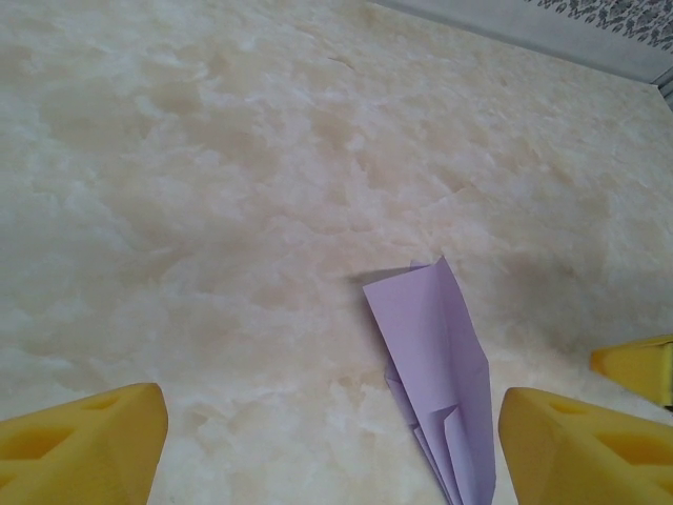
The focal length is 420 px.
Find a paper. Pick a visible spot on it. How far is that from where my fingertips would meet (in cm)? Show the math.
Where the fingertips would meet: pixel (333, 407), depth ≈ 9.4 cm
Paper: pixel (437, 379), depth ≈ 28.7 cm
Forward = object depth − fingertip depth = 28.7 − 9.4 = 19.3 cm
Right of the fingertips ≈ 7.5 cm
Down from the fingertips ≈ 5.1 cm
Straight-line distance = √(forward² + right² + down²) = √(19.3² + 7.5² + 5.1²) = 21.3 cm
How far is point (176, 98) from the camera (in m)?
0.327
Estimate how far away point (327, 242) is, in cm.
31.9
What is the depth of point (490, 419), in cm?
26.4
